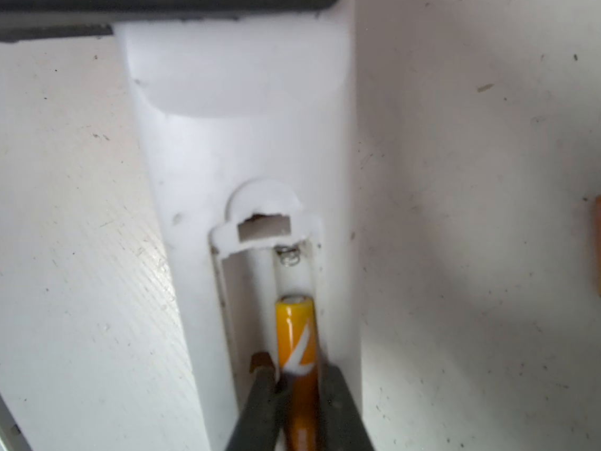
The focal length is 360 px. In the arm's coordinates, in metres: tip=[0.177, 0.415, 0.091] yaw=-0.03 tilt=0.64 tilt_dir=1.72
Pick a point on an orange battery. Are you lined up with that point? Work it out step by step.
Orange battery: pixel (296, 342)
Where the gripper would land if it went straight down: (295, 385)
Gap right in the image ~ 0.002 m
Gap up in the image ~ 0.012 m
Image right, in the arm's axes = (cos(yaw), sin(yaw)) = (cos(-0.03), sin(-0.03)) = (1.000, -0.030)
Image up, in the arm's axes = (-sin(yaw), cos(yaw)) = (0.030, 1.000)
Move = gap right * image right + gap up * image up = 0.002 * (1.000, -0.030) + 0.012 * (0.030, 1.000) = (0.002, 0.012) m
Goal = tip + move = (0.177, 0.415) + (0.002, 0.012) = (0.179, 0.427) m
Distance to move = sqrt(0.002**2 + 0.012**2) = 0.012 m
Lined up (within 0.02 m)? 0.012 < 0.02, so yes
